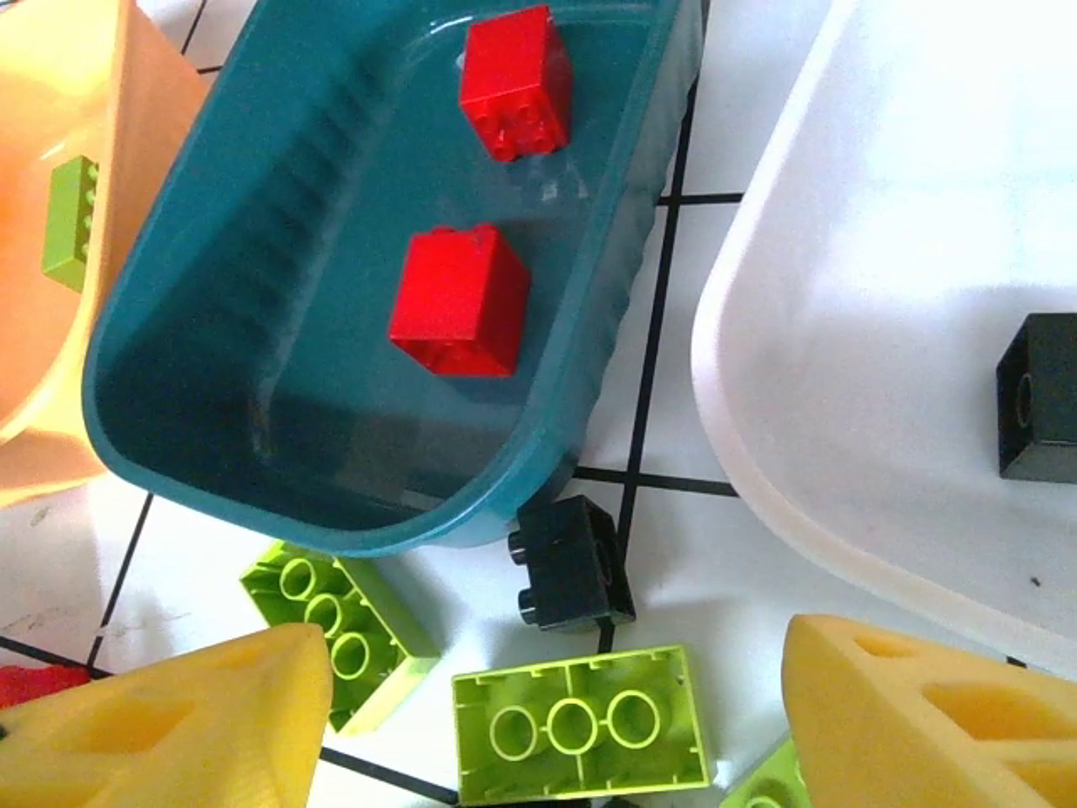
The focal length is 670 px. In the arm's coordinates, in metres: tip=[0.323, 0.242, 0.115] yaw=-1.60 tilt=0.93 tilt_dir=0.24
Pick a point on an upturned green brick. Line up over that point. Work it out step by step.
Upturned green brick: at (581, 724)
Spot straight below the gripper: (667, 675)
Offset right in the image ≈ -0.024 m
Offset up in the image ≈ -0.011 m
Image right, in the arm's axes = (cos(yaw), sin(yaw)) = (cos(-1.60), sin(-1.60)) = (-0.029, -1.000)
Image up, in the arm's axes = (-sin(yaw), cos(yaw)) = (1.000, -0.029)
Move = offset right * image right + offset up * image up = -0.024 * (-0.029, -1.000) + (-0.011) * (1.000, -0.029) = (-0.010, 0.024) m
Target = tip + move = (0.323, 0.242) + (-0.010, 0.024) = (0.313, 0.266) m
Distance to move = sqrt((-0.010)^2 + 0.024^2) = 0.026 m
Lined up before the move (within 0.02 m)? 0.026 >= 0.02, so no
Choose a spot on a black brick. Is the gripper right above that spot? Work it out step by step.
Black brick: at (572, 561)
Spot straight below the gripper: (667, 675)
Offset right in the image ≈ -0.019 m
Offset up in the image ≈ 0.027 m
Image right, in the arm's axes = (cos(yaw), sin(yaw)) = (cos(-1.60), sin(-1.60)) = (-0.029, -1.000)
Image up, in the arm's axes = (-sin(yaw), cos(yaw)) = (1.000, -0.029)
Move = offset right * image right + offset up * image up = -0.019 * (-0.029, -1.000) + 0.027 * (1.000, -0.029) = (0.028, 0.018) m
Target = tip + move = (0.323, 0.242) + (0.028, 0.018) = (0.351, 0.260) m
Distance to move = sqrt(0.028^2 + 0.018^2) = 0.033 m
Lined up (within 0.02 m)? 0.033 >= 0.02, so no
